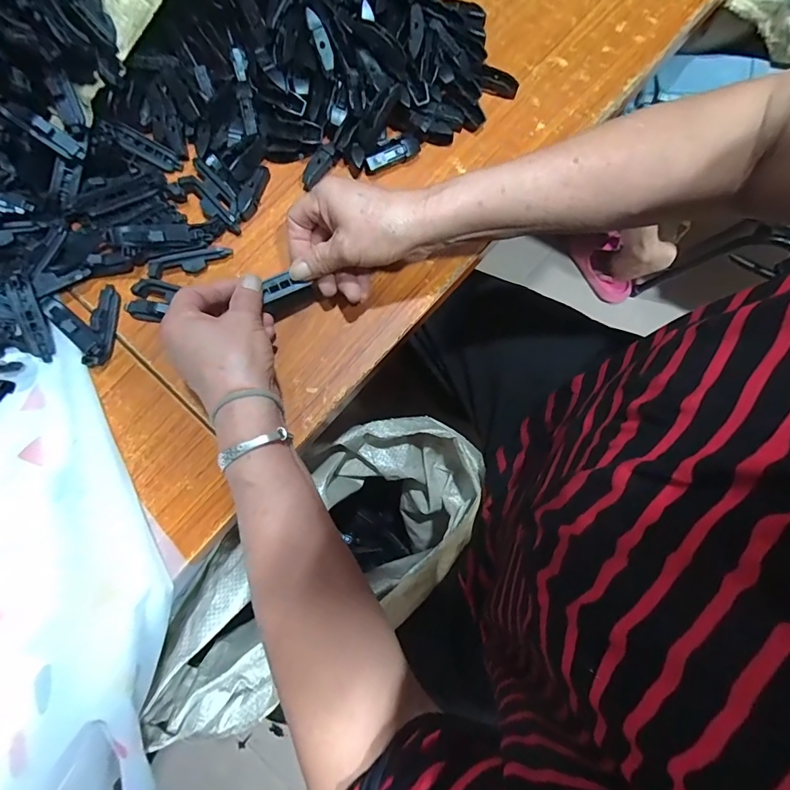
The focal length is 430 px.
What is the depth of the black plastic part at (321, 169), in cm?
40.9
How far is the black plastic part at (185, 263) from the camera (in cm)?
39.1
